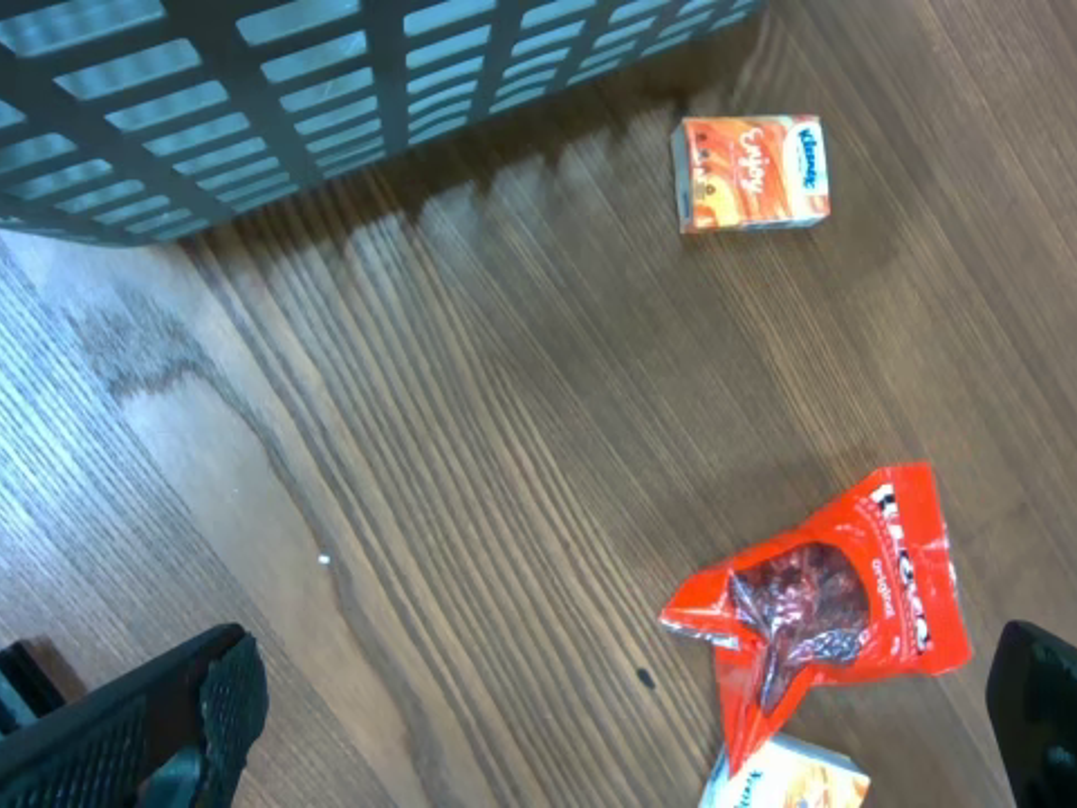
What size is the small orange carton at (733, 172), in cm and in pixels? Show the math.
Physical size: about 7.6 cm
Edge pixels: (677, 176), (825, 167)
Size in the image = sqrt((825 - 677)^2 + (176 - 167)^2) = 148 px
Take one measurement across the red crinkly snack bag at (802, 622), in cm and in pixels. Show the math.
Physical size: about 13.7 cm
Edge pixels: (717, 663), (948, 553)
Size in the image = sqrt((948 - 717)^2 + (663 - 553)^2) = 256 px
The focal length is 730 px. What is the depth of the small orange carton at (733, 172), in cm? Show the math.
Distance from the camera = focal length * physical size / size in the image = 730 * 7.6 / 148 = 37.5 cm
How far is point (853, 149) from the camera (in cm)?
40.0
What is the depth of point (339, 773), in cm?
33.6
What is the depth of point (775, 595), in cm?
34.2
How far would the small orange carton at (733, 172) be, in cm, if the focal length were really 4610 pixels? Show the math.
Distance from the camera = focal length * physical size / size in the image = 4610 * 7.6 / 148 = 236.7 cm
